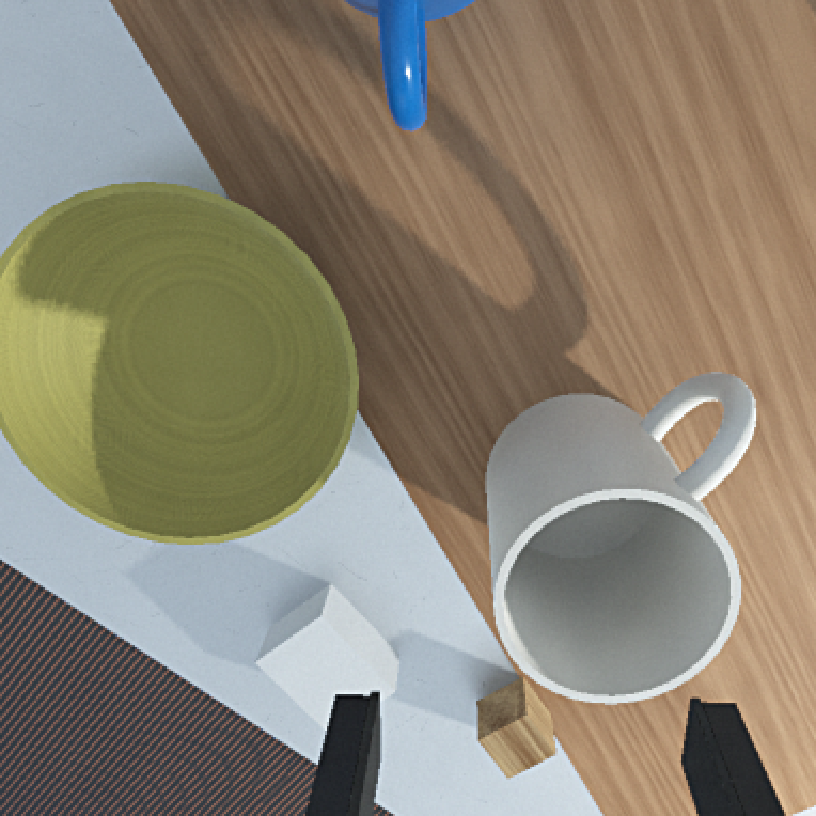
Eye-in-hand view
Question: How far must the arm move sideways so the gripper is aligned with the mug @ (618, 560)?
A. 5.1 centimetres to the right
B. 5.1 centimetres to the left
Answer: A

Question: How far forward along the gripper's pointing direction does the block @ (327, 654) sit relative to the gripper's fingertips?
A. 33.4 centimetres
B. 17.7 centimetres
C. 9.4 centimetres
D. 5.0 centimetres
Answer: B

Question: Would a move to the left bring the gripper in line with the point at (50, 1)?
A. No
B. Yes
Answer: B

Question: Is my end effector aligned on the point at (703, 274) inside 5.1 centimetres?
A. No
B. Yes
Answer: A

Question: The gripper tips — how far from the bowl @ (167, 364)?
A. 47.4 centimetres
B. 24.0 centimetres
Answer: B

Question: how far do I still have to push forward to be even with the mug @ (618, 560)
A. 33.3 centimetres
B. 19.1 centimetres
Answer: B

